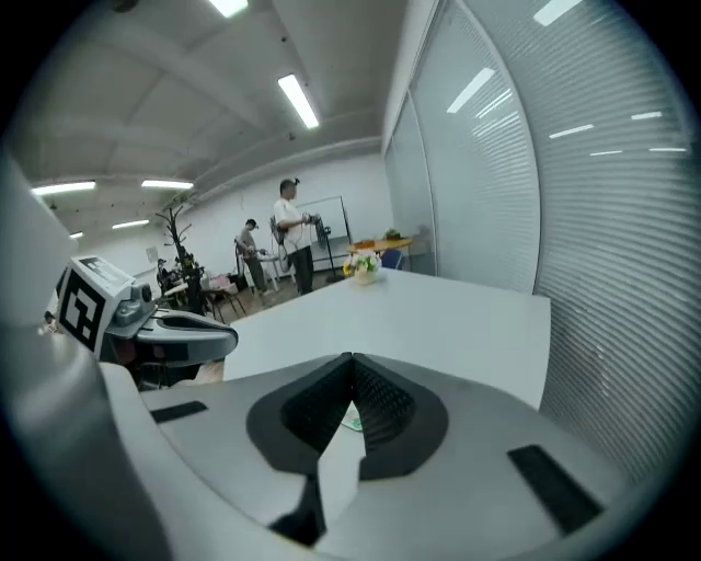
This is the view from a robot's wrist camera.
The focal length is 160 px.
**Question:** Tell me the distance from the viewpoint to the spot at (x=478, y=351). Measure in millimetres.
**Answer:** Somewhere near 335 millimetres.

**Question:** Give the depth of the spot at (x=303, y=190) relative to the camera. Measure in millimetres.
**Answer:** 3916 millimetres from the camera.

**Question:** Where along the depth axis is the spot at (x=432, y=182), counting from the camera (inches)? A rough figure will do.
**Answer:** The camera is 53 inches from the spot at (x=432, y=182).

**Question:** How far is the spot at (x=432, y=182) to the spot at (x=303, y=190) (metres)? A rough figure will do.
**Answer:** 3.53 metres

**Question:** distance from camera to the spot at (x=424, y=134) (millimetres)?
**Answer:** The spot at (x=424, y=134) sits about 1177 millimetres away.

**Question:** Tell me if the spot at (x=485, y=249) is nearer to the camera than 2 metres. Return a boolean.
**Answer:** true

